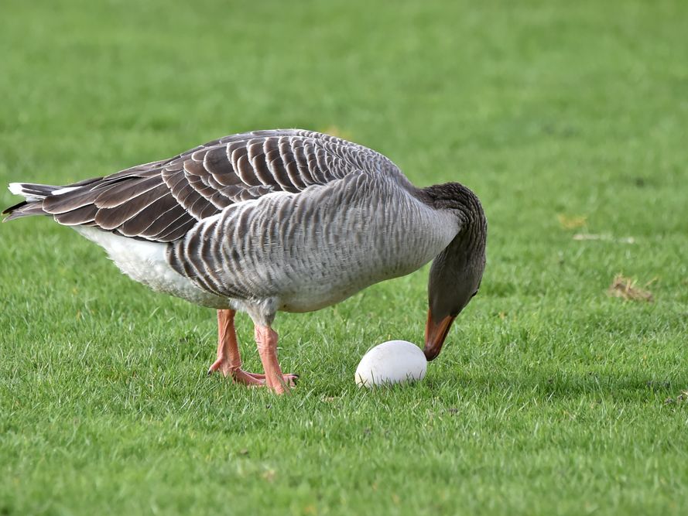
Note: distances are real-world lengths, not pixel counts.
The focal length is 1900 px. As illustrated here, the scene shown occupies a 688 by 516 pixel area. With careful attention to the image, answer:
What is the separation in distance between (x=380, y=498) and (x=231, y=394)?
337 centimetres

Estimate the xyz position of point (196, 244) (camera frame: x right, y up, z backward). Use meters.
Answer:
(-0.94, 0.08, -12.18)

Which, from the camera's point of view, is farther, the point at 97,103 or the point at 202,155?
the point at 97,103

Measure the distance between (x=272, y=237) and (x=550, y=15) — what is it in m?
30.5

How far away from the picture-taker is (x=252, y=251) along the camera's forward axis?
12.0 metres

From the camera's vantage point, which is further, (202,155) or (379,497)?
(202,155)

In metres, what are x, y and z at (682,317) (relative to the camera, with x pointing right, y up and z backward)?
(2.75, -0.48, -15.41)

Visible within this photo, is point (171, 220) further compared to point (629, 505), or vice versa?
point (171, 220)

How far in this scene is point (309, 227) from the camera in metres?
11.9

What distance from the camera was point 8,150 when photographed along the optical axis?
26.5 metres

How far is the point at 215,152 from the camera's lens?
1282 centimetres

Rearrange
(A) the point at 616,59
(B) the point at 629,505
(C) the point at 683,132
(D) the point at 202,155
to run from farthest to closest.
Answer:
1. (A) the point at 616,59
2. (C) the point at 683,132
3. (D) the point at 202,155
4. (B) the point at 629,505

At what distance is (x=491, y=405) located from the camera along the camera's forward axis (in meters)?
11.8

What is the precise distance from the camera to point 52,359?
13201 millimetres

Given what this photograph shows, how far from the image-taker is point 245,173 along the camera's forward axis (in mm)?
12275

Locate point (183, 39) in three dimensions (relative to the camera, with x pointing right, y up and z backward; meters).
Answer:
(-3.38, 4.60, -40.10)

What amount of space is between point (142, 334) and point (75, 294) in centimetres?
170

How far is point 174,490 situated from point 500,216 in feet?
42.1

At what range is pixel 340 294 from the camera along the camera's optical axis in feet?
41.2

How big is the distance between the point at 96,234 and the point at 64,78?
20.9 m

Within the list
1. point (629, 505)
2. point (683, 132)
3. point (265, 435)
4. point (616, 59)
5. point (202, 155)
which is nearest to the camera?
point (629, 505)

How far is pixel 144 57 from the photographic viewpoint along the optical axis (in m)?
36.9

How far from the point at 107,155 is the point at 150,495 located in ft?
58.6
